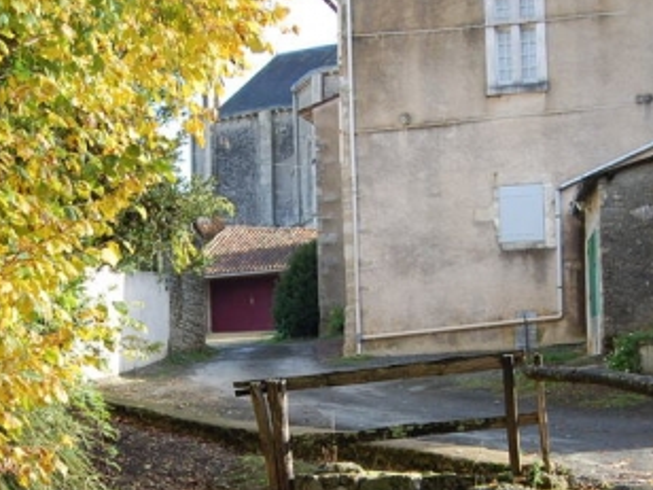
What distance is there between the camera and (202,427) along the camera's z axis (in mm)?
12715

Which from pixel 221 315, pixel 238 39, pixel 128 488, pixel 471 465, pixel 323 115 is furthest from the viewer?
pixel 221 315

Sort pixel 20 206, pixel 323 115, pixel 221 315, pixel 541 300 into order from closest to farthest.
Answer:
pixel 20 206, pixel 541 300, pixel 323 115, pixel 221 315

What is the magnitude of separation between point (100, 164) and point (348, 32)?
1611 cm

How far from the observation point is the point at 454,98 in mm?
21628

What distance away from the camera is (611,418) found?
1237 cm

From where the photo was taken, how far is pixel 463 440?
11.1m

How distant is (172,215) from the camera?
11709mm

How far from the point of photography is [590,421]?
40.1ft

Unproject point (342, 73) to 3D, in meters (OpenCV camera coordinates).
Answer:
(0.27, -2.90, 21.91)

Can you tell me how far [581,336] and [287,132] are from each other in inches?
1368

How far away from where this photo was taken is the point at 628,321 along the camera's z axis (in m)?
17.6

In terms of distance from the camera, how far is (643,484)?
25.6 feet

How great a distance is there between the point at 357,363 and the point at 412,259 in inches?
88.1

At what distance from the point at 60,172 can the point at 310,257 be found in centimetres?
2627

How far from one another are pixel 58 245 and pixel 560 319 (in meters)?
16.7

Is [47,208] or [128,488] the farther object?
[128,488]

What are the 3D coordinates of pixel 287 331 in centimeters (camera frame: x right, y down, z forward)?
(-99, 218, 3174)

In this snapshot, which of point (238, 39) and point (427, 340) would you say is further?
point (427, 340)

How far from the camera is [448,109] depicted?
2163 centimetres

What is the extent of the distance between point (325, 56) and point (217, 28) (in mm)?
50362

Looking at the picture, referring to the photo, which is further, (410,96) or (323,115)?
(323,115)

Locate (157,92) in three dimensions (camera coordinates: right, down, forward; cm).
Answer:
(-86, -77, 652)
